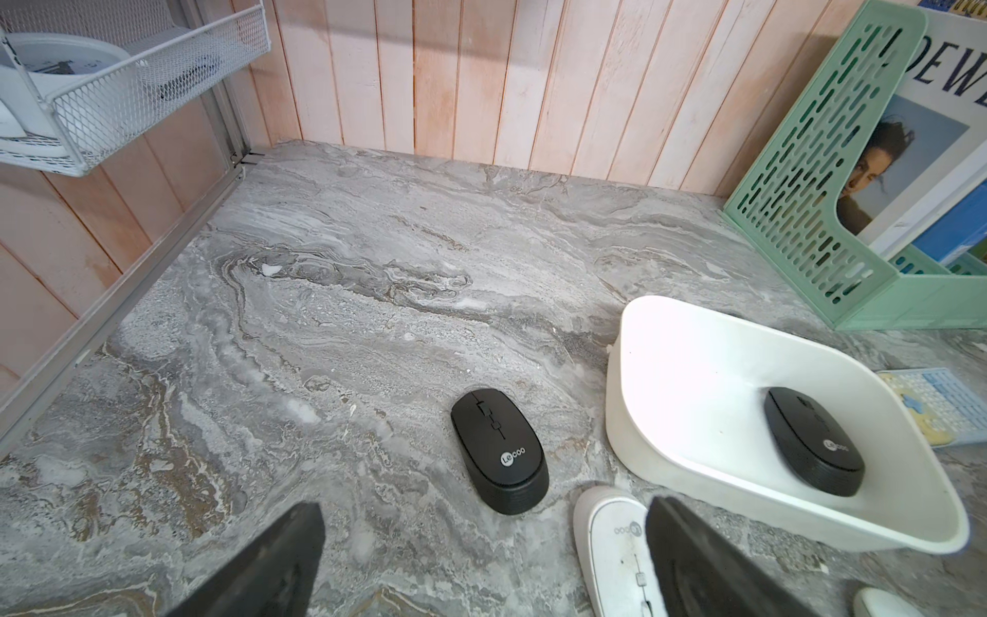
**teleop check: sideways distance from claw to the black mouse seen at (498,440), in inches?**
Right 0.4 in.

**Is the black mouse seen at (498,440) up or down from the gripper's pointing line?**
Down.

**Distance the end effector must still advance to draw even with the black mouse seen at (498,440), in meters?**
0.129 m.

